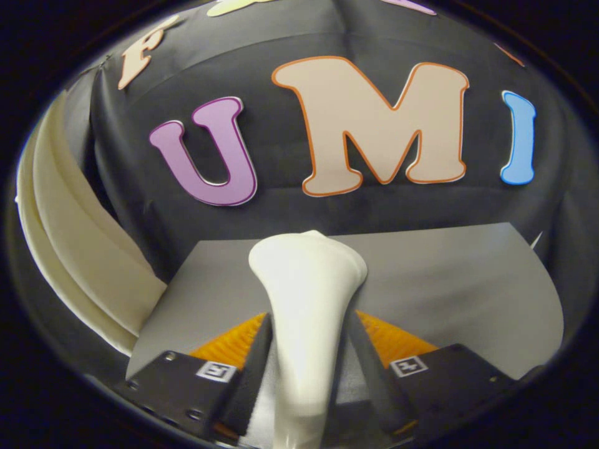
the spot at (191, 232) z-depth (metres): 0.496
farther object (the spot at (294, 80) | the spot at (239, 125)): spot at (239, 125)
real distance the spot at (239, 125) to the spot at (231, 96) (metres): 0.066
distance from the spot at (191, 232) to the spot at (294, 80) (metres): 0.477
